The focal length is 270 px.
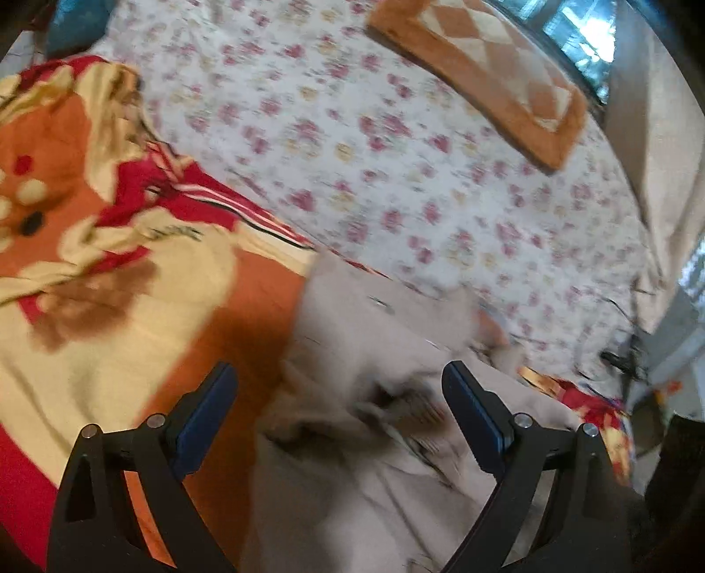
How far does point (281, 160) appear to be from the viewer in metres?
0.30

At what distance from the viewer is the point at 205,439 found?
0.244 ft

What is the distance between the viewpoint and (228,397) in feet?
0.32

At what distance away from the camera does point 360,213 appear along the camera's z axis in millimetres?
327

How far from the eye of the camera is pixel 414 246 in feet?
1.13

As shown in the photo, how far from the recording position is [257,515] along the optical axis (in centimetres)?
9.9

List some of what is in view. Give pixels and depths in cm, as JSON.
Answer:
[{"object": "white flower-printed bedsheet", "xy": [396, 154], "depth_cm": 31.8}, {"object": "orange-and-red patterned blanket", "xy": [110, 273], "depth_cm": 15.2}, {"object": "crumpled beige cloth garment", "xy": [352, 462], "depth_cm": 14.2}, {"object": "orange-bordered checked mat", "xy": [480, 74], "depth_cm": 26.2}]

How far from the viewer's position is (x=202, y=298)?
0.19 m

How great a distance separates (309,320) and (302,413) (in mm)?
81

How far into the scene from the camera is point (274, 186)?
311mm

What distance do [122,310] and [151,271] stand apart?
0.143ft

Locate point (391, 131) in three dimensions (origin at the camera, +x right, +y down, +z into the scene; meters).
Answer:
(0.068, -0.208, 0.311)

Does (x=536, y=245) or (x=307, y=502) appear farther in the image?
(x=536, y=245)

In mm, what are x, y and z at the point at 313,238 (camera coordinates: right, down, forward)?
(-34, -63, 336)

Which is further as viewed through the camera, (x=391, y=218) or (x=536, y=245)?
(x=536, y=245)

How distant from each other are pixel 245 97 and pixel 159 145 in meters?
0.13

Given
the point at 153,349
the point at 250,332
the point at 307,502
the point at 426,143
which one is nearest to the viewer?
the point at 307,502

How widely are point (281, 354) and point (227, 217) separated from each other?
0.587 feet
